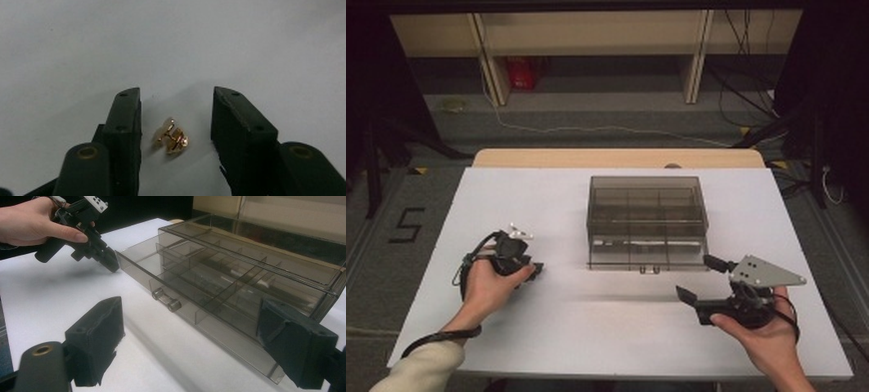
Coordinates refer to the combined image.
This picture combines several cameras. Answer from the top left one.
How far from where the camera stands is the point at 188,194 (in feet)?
0.348

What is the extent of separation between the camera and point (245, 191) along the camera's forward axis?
0.073m

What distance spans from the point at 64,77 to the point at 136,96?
47 millimetres

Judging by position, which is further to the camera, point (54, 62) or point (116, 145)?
point (54, 62)

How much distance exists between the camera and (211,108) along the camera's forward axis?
116 mm

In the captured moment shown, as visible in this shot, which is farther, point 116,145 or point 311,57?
point 311,57

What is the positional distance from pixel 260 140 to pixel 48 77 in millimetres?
93

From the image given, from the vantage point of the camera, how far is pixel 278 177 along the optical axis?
0.066m

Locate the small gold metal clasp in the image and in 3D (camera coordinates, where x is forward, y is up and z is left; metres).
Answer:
(172, 137), at (0.108, -0.016, 0.000)

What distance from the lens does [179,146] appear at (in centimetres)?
10.6

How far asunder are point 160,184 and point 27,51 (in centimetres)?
8.5

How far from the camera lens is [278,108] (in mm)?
118

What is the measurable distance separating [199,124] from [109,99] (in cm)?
4.0

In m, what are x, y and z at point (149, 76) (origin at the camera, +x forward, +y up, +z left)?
(0.119, 0.010, 0.011)

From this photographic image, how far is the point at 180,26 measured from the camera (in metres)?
0.126

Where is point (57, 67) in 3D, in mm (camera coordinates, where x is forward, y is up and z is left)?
(117, 14, 53)

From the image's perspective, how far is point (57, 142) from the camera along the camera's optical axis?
4.25 inches
